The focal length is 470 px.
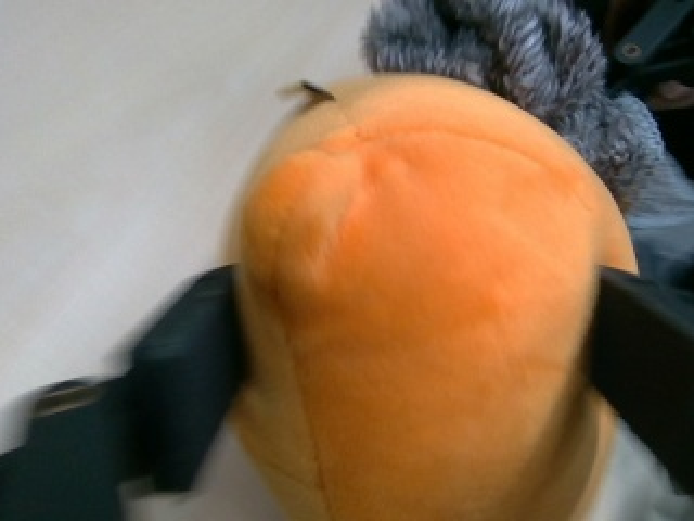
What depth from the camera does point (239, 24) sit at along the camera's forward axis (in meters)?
0.311

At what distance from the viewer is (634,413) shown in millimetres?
75

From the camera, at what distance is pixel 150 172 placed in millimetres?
217

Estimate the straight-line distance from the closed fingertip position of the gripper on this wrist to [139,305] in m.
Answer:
0.113

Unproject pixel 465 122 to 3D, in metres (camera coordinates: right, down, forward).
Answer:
(0.022, -0.025, 0.085)

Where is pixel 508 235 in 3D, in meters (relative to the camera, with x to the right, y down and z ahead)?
(0.028, -0.004, 0.081)

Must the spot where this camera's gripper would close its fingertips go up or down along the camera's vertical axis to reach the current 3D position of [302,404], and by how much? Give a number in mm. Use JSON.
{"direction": "down", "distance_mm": 18}

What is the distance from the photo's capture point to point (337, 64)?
31.1 cm

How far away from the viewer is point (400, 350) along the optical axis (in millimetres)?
78

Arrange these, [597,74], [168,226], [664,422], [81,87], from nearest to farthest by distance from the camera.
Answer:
[664,422] < [597,74] < [168,226] < [81,87]

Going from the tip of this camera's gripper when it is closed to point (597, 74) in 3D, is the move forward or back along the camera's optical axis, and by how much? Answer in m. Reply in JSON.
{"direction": "forward", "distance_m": 0.031}

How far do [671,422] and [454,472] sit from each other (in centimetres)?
3.5

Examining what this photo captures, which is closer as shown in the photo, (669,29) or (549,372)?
(549,372)

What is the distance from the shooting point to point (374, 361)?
79 millimetres

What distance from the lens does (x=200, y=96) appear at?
0.257 meters

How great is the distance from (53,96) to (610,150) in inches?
9.67

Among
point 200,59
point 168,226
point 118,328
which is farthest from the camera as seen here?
point 200,59

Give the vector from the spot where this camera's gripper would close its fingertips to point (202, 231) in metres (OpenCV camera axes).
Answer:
(-0.077, -0.020, 0.092)

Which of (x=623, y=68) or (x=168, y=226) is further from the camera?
(x=168, y=226)

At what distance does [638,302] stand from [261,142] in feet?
0.678

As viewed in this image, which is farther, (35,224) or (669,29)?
(35,224)

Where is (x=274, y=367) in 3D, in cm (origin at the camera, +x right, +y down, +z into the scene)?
(-1.3, 2.0, 8.7)

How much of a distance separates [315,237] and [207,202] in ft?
0.487

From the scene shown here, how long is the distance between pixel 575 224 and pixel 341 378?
52mm

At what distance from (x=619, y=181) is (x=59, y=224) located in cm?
20.7

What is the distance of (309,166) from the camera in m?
0.082

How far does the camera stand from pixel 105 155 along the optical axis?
0.715ft
